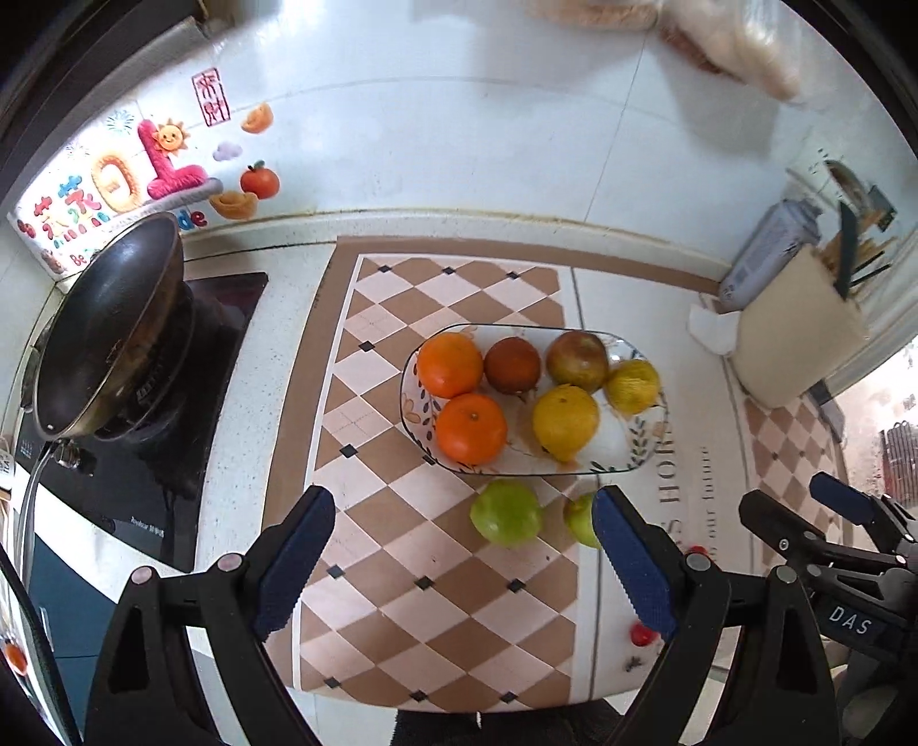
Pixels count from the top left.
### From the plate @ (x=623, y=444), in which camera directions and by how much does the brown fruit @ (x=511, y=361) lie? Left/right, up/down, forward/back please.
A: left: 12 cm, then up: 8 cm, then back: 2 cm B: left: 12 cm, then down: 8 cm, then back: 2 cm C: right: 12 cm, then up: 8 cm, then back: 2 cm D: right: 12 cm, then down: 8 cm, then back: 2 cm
A: left: 12 cm, then up: 8 cm, then back: 2 cm

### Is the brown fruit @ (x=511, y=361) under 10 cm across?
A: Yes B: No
A: Yes

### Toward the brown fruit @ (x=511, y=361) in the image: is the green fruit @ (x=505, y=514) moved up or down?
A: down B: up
B: up

